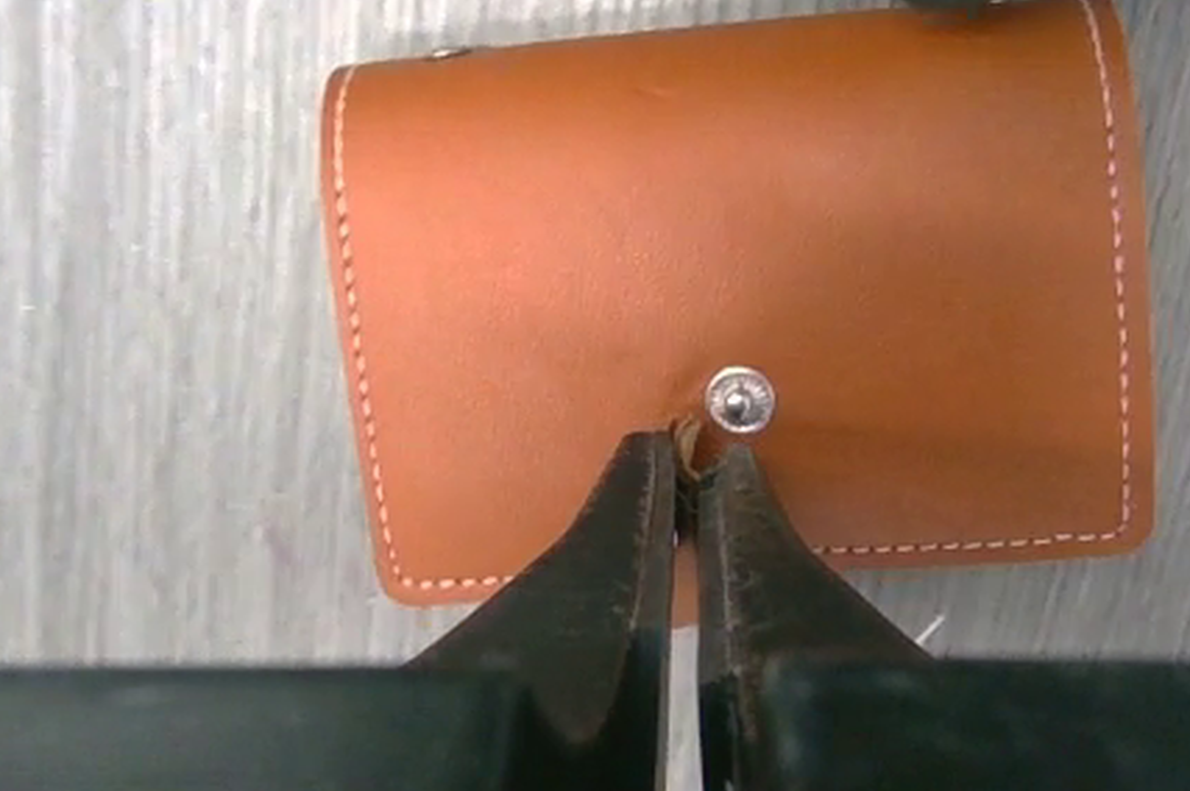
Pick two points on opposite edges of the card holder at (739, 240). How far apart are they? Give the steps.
Actual size ≈ 10.3 cm
Opposite edges: (337, 331), (1146, 272)
Size in pixels = √((1146 − 337)² + (331 − 272)²) = 811 px
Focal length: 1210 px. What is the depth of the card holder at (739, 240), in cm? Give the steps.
Depth = focal length × actual size ÷ size in pixels = 1210 × 10.3 ÷ 811 = 15.4 cm
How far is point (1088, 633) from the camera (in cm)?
19.2
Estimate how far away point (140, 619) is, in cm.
20.3
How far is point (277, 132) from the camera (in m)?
0.18
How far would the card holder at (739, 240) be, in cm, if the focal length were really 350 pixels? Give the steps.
Depth = focal length × actual size ÷ size in pixels = 350 × 10.3 ÷ 811 = 4.4 cm
